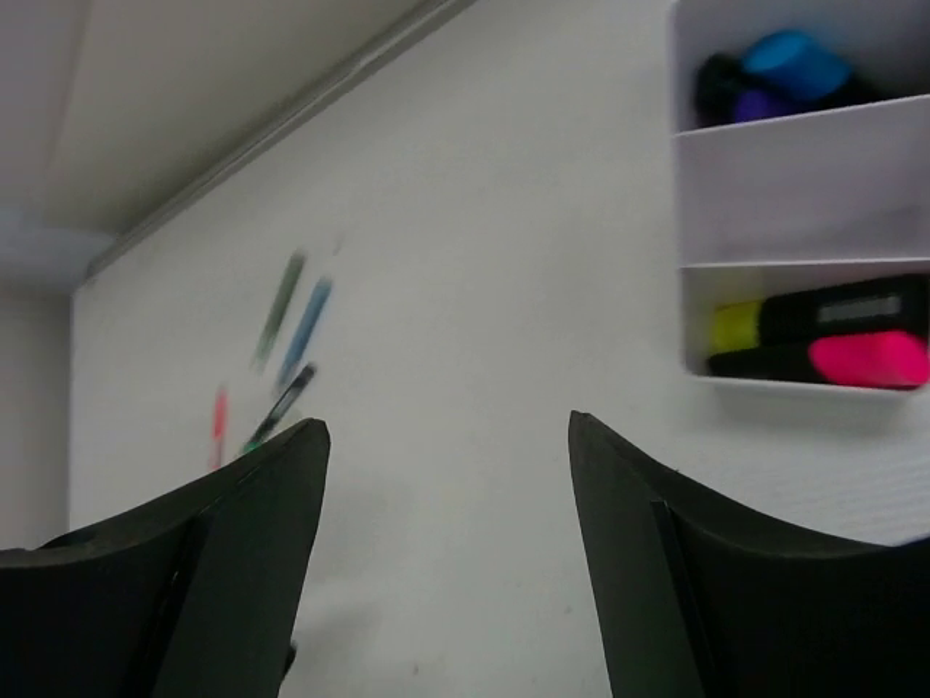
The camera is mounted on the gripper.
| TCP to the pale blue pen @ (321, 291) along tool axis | 28.6 cm |
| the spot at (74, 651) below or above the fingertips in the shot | below |
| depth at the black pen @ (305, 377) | 50.0 cm |
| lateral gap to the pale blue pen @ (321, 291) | 12.2 cm to the left |
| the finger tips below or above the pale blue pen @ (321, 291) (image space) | below |
